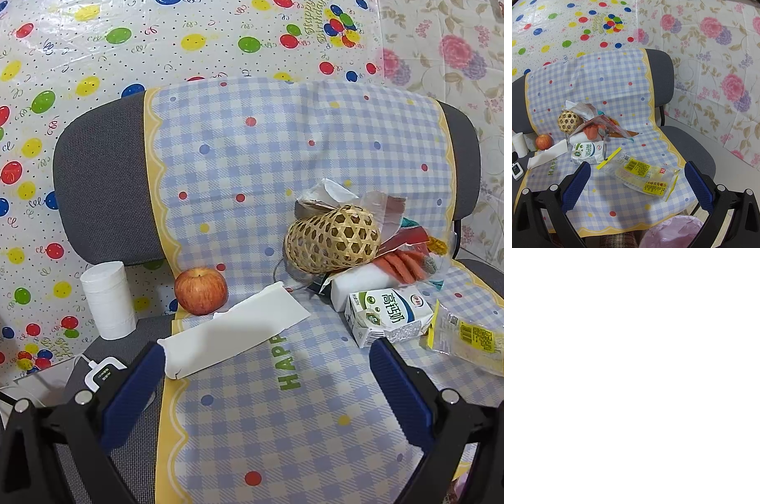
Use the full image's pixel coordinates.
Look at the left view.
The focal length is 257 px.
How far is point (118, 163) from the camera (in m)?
0.306
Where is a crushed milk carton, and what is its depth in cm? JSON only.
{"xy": [388, 317], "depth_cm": 29.7}
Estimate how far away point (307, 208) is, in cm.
34.0
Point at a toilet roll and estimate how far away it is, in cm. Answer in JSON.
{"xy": [108, 300], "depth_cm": 31.6}
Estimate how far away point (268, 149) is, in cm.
33.6
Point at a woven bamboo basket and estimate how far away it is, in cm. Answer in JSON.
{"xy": [332, 238], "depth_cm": 28.0}
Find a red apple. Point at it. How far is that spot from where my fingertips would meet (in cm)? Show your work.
Where the fingertips would meet: pixel (265, 340), depth ≈ 13.1 cm
Red apple: pixel (201, 290), depth ≈ 36.3 cm
Forward = object depth - fingertip depth = 36.3 - 13.1 = 23.2 cm
Right of the fingertips ≈ -9.4 cm
Down from the fingertips ≈ -1.0 cm
Total distance = √(forward² + right² + down²) = √(23.2² + (-9.4)² + (-1.0)²) = 25.1 cm
